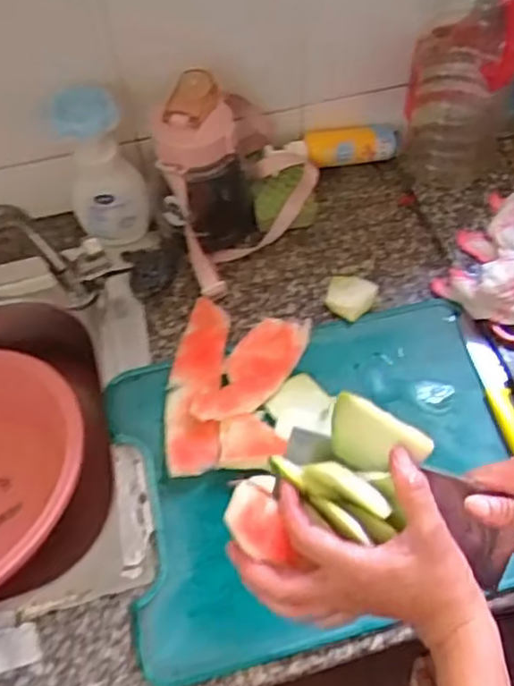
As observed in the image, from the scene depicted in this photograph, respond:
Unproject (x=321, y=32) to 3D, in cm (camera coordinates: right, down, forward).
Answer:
(6.8, -32.7, 68.7)

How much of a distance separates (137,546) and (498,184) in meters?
0.55

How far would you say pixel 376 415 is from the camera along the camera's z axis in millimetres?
458

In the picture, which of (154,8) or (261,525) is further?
(154,8)

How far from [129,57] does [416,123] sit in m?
0.34

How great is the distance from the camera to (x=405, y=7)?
0.67 m

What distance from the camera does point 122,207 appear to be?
73.1 centimetres

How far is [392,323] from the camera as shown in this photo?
70.3cm

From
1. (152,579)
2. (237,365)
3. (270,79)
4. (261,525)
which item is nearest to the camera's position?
(261,525)

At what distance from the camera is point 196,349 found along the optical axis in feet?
2.25

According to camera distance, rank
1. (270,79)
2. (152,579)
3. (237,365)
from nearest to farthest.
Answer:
(152,579) → (237,365) → (270,79)

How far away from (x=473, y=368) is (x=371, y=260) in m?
0.17

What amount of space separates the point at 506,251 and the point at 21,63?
533mm

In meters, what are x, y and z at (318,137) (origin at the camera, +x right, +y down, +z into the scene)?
(0.072, -0.241, 0.770)

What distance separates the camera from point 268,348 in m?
0.68

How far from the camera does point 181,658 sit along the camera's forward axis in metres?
0.56

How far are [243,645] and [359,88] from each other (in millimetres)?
588

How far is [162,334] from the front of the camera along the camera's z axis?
71.9 cm

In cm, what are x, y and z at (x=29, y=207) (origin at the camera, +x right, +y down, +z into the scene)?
(-26.4, -15.9, 78.4)

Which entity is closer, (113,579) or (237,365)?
(113,579)

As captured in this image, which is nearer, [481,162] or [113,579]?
[113,579]

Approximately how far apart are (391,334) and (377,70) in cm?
30.1

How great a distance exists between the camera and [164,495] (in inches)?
24.62
